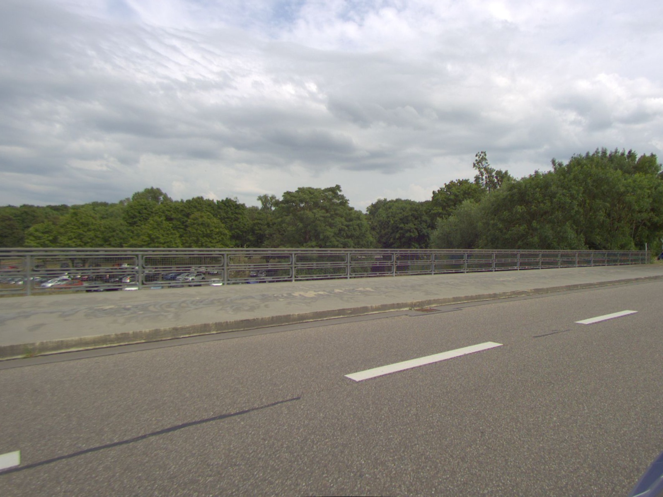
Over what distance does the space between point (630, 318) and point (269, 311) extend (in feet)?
24.8

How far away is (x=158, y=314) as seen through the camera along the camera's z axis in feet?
25.5

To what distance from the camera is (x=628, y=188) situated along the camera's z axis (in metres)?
28.1

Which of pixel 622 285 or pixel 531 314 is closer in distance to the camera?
pixel 531 314

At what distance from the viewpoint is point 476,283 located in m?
13.9

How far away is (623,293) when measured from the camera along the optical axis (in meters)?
13.2

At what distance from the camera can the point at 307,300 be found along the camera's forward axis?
9685 mm

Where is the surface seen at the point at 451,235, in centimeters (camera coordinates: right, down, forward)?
(1298, -129, 4390)

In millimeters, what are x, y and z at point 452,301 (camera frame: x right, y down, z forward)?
(3251, 1372, 10929)

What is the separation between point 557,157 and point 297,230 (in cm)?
3868

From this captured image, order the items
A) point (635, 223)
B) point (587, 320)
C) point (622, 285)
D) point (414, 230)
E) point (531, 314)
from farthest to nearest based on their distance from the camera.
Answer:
point (414, 230) → point (635, 223) → point (622, 285) → point (531, 314) → point (587, 320)

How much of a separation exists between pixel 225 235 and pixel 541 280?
215ft

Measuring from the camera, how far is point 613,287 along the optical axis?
604 inches

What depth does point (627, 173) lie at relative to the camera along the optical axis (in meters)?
33.1

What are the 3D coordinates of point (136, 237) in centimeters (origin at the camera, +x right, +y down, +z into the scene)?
(-3508, -184, 7597)

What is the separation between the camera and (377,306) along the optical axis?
9.41 metres

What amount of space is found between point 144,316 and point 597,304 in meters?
10.8

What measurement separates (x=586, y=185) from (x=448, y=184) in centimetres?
5047

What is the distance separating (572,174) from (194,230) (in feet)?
196

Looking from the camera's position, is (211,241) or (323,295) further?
(211,241)

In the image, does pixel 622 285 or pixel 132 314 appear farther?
pixel 622 285

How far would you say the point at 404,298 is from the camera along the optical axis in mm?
10267

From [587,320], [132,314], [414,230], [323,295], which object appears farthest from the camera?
[414,230]
